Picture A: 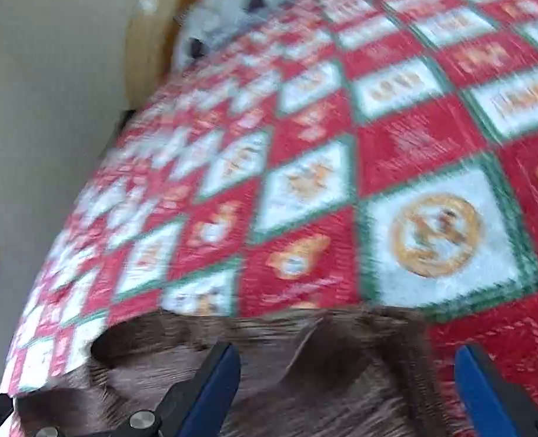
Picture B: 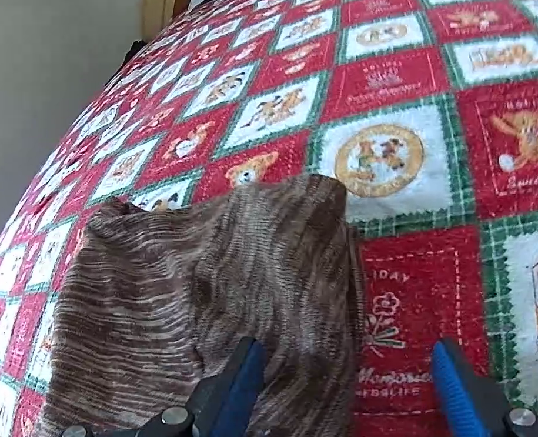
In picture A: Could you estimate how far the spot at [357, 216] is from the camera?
226 mm.
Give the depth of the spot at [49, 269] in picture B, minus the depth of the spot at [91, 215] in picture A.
-384 mm.
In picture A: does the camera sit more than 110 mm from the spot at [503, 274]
Yep.
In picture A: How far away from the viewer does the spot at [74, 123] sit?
1837 mm.
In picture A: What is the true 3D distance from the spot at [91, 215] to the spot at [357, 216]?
677 mm.
